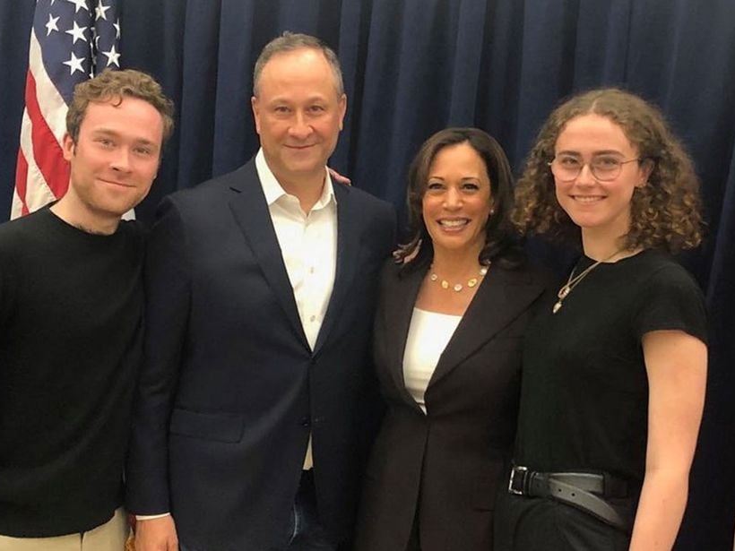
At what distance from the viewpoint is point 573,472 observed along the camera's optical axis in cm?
146

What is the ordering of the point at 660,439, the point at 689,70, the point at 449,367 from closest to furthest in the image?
the point at 660,439, the point at 449,367, the point at 689,70

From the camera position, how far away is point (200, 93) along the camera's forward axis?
7.21 ft

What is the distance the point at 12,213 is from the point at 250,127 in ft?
2.38

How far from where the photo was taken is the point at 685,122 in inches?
79.9

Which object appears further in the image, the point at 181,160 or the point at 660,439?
the point at 181,160

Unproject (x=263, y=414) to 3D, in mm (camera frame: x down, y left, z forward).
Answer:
(307, 231, 1651)

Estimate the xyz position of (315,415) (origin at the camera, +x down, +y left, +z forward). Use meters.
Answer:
(0.31, 0.12, 1.67)

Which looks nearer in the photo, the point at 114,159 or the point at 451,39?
the point at 114,159

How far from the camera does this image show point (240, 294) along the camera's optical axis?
1.60 metres

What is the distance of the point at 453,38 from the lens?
2129 millimetres

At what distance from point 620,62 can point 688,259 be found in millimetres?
568

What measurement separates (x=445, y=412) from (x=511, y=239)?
46 cm

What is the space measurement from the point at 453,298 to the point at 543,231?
258 millimetres

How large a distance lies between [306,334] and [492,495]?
1.76ft

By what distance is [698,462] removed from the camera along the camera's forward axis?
210cm

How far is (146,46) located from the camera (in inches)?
87.6

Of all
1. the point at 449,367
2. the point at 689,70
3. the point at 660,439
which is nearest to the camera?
the point at 660,439

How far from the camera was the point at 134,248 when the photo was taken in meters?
1.65

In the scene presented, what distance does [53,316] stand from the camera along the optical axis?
4.83ft

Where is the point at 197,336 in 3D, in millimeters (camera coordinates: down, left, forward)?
(134, 373, 1636)

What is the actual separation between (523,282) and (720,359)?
2.35ft

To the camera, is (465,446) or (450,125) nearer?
(465,446)
